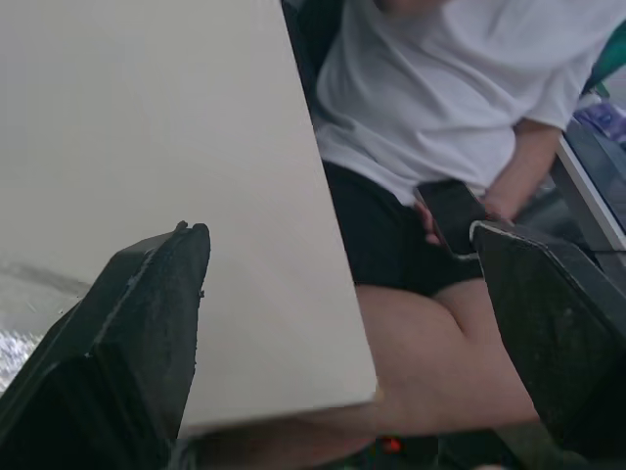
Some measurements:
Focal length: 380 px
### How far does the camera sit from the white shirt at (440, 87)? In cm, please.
~56 cm.

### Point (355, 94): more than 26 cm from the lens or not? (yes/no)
Yes.

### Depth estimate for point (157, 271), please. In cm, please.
~7 cm.

